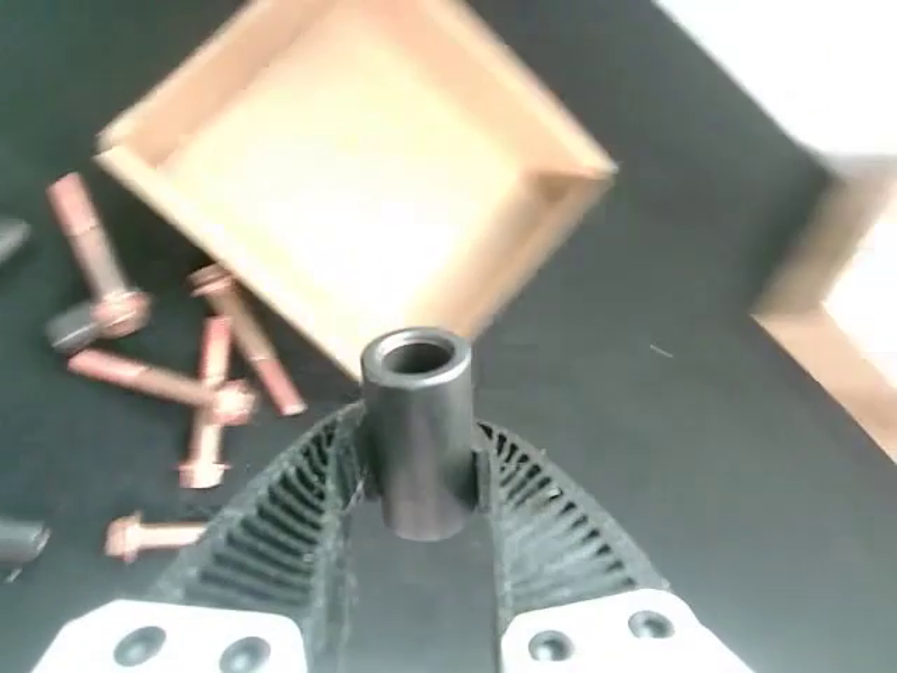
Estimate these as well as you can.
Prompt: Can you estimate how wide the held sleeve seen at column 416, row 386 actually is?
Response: 1.9 centimetres.

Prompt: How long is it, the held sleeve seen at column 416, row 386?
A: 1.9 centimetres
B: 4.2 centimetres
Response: B: 4.2 centimetres

